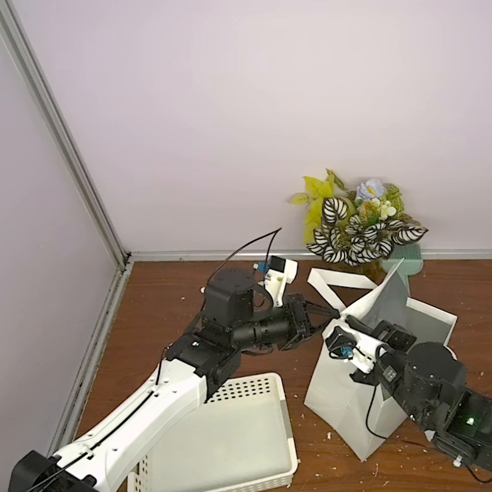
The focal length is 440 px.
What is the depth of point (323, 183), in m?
1.070
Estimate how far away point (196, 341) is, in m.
0.607
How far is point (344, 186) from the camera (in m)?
1.079
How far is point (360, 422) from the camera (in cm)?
80.3
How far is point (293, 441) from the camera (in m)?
0.817
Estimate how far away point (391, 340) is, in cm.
62.7
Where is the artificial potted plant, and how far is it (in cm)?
(361, 226), 94.7 cm
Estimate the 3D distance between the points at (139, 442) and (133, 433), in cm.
1.4
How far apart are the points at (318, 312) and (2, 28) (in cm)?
76.2
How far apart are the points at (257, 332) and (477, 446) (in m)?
0.326
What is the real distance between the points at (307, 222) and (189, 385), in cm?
59.8
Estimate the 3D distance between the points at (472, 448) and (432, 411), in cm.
6.2
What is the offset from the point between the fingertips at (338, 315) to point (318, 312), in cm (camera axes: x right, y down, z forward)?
-3.4, -0.7, -1.4
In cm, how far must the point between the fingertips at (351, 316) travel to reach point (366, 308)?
6.2
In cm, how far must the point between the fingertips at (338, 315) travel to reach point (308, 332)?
7.8
